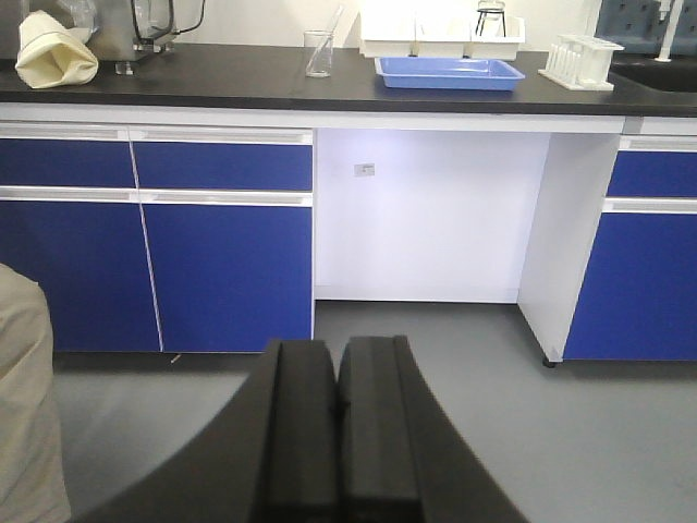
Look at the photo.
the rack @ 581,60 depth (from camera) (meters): 1.21
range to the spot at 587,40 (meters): 1.23
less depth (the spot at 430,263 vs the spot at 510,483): spot at 510,483
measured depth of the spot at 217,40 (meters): 1.73
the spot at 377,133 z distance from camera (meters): 1.50
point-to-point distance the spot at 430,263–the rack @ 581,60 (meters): 0.71
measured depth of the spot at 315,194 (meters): 1.25
